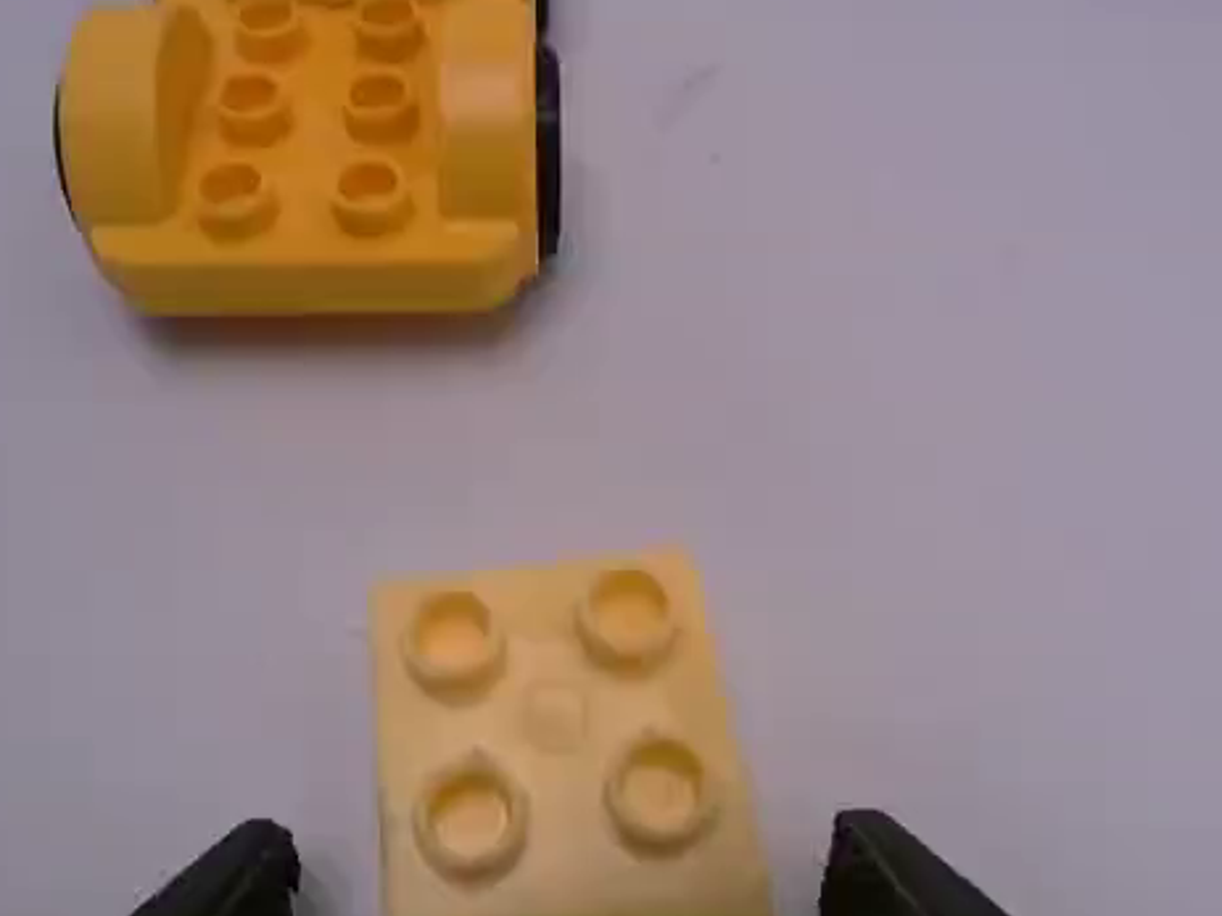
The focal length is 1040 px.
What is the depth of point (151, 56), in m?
0.121
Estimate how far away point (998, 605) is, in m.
0.120
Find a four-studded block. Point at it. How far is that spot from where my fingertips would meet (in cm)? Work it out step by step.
Where the fingertips would meet: pixel (567, 877), depth: about 9.5 cm
Four-studded block: pixel (558, 832), depth: about 8.8 cm
Ahead = object depth - fingertip depth = 8.8 - 9.5 = -0.7 cm
Right of the fingertips: about -0.1 cm
Down from the fingertips: about -0.6 cm
Distance = sqrt(ahead^2 + right^2 + down^2) = sqrt((-0.7)^2 + (-0.1)^2 + (-0.6)^2) = 0.9 cm
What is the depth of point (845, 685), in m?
0.115
